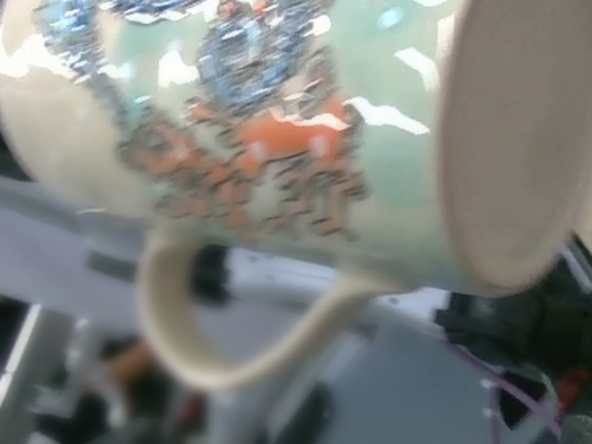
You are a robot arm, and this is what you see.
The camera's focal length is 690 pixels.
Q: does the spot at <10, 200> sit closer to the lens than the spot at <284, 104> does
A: no
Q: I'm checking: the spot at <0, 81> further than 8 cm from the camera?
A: yes
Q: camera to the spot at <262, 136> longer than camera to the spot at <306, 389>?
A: no
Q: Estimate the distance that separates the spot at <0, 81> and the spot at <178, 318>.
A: 8.5 cm
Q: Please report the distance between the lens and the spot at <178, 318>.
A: 22.3 cm
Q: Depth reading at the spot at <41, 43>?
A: 18.2 cm
